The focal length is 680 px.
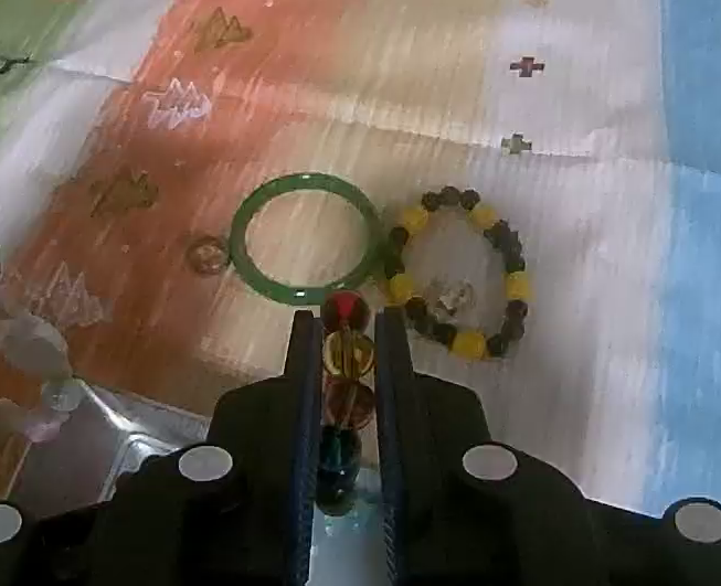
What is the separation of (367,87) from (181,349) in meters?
0.179

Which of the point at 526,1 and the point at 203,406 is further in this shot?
the point at 526,1

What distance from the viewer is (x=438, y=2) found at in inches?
15.77

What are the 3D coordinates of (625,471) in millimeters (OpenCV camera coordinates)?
(108, 77, 261)

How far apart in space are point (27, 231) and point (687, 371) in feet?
1.091

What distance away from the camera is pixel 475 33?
386mm

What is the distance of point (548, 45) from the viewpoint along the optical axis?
0.376m

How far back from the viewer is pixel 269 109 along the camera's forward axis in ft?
1.197

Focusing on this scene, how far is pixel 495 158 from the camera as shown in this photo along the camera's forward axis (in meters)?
0.341

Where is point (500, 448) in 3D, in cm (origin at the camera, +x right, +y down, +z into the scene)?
(1.8, 2.1, 8.7)

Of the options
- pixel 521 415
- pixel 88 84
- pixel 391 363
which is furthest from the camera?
pixel 88 84

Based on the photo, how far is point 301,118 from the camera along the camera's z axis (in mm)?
362

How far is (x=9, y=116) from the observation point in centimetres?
37.4

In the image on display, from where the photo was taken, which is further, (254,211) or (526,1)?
(526,1)

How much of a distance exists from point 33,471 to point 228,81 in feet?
0.819

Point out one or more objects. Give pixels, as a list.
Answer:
- multicoloured bead bracelet [347,384]
- small ring [207,254]

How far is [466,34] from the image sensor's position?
38.5 cm

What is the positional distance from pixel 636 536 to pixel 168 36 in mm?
406
